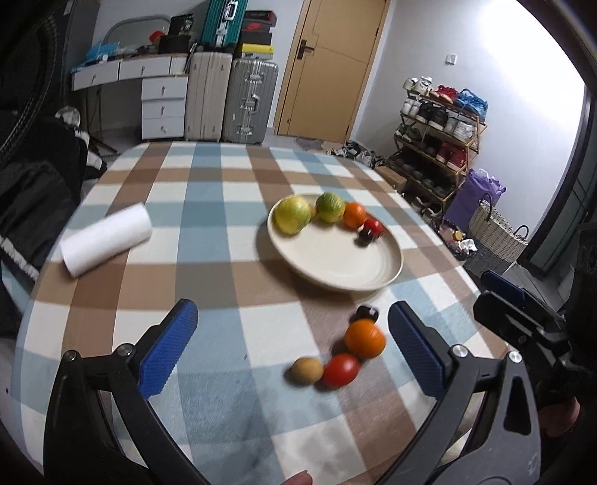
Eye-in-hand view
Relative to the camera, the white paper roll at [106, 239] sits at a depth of 197 millimeters.
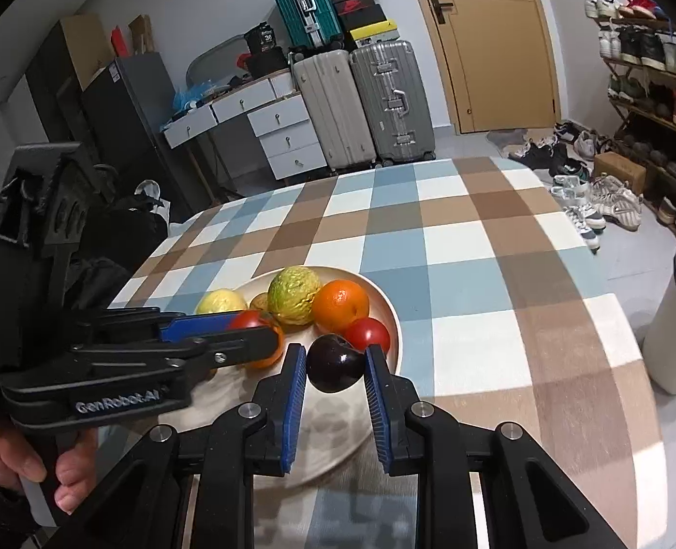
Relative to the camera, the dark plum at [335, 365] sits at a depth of 116 millimeters.
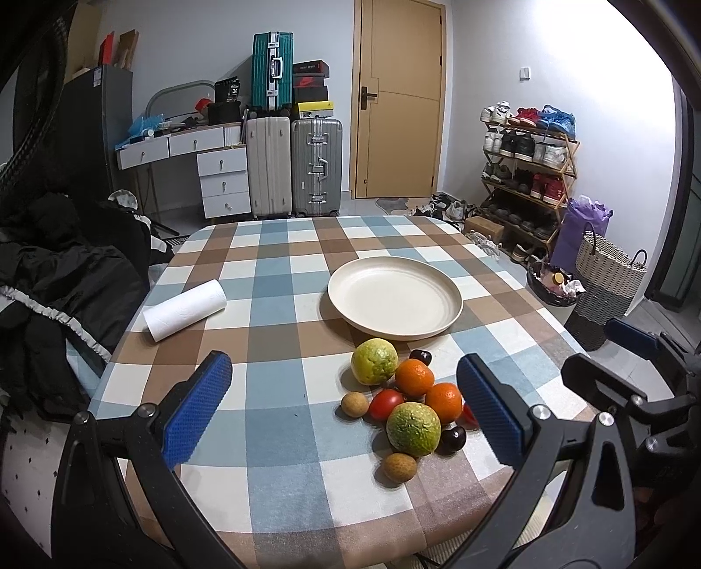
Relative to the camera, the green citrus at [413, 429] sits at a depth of 185 millimeters.
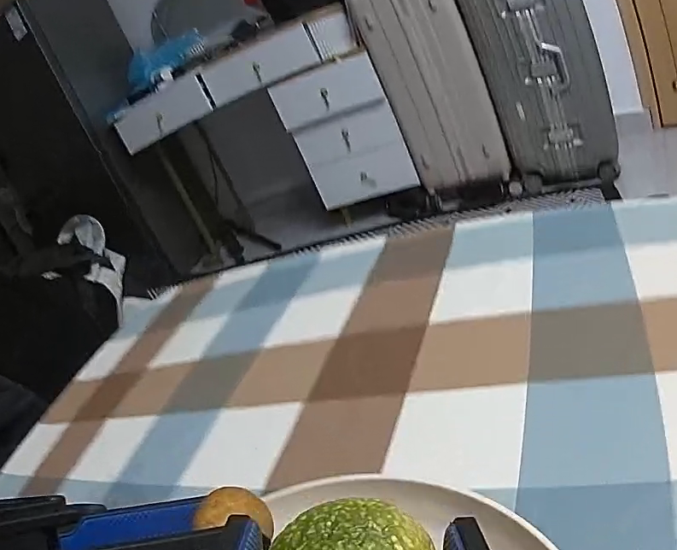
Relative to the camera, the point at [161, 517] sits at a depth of 159 millimeters.
